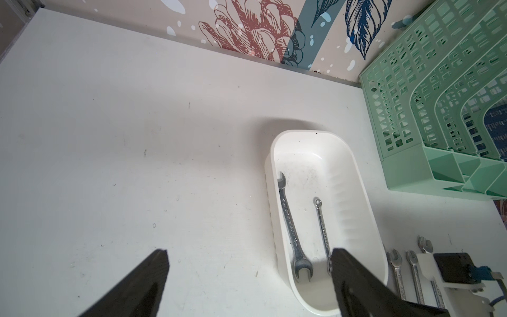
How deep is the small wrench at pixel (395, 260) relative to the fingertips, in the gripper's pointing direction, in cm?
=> 15.6 cm
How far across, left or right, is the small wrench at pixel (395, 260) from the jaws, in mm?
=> Right: 279 mm
